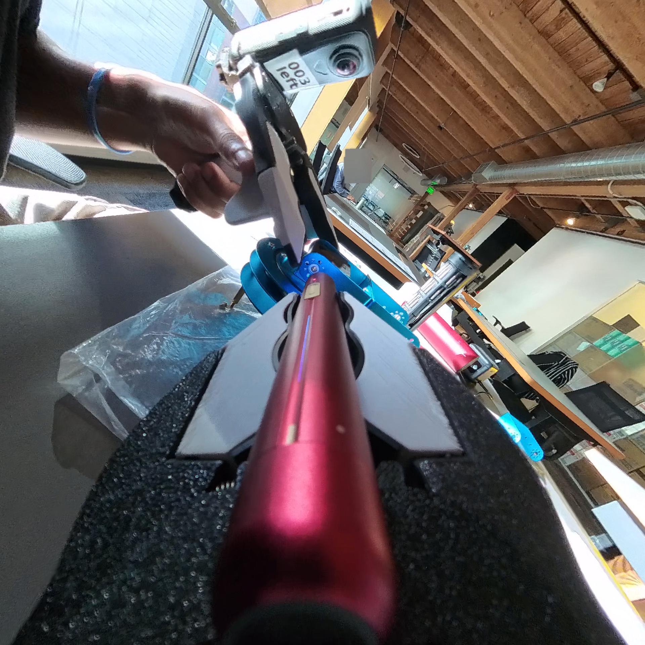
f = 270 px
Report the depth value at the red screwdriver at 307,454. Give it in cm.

About 4.8 centimetres from the camera.

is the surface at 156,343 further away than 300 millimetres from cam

no

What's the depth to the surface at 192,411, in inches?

2.8 inches, roughly.

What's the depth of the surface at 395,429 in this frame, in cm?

Its depth is about 6.8 centimetres.

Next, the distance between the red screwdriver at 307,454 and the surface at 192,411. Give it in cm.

Approximately 4.0 centimetres.

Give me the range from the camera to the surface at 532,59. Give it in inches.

Roughly 132.7 inches from the viewpoint.

